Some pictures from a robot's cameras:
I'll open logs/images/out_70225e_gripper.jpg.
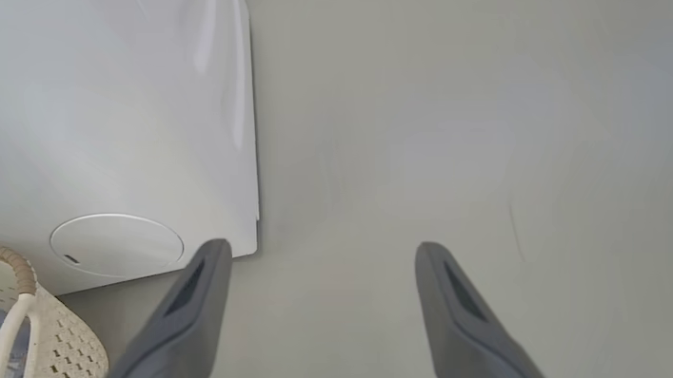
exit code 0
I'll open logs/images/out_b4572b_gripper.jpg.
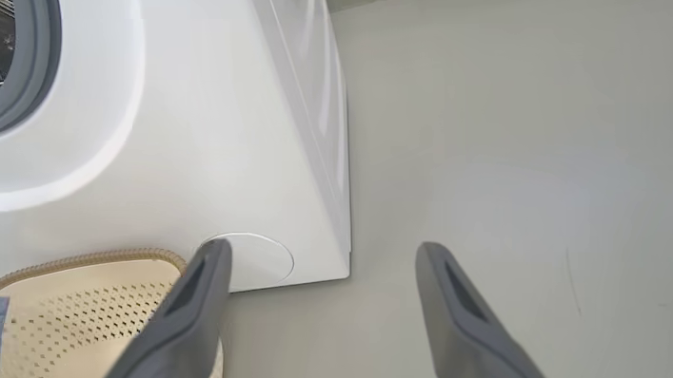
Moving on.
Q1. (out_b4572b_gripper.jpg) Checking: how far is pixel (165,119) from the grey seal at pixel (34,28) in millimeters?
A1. 113mm

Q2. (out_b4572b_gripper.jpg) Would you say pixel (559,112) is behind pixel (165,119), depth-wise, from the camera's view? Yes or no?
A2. yes

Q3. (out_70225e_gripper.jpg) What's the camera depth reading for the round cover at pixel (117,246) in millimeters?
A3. 378mm

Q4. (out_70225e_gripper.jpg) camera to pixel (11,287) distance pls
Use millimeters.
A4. 367mm

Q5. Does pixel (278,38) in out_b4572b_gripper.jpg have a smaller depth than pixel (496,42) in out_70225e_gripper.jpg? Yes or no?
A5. yes

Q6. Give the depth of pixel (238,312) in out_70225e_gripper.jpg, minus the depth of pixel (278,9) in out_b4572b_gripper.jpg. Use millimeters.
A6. 62mm

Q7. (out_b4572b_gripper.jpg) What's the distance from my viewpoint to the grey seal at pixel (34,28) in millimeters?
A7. 321mm

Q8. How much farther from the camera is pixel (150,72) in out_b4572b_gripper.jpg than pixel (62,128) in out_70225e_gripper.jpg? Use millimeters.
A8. 63mm

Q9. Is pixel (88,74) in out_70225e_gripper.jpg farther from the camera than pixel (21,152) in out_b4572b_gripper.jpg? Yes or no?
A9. no

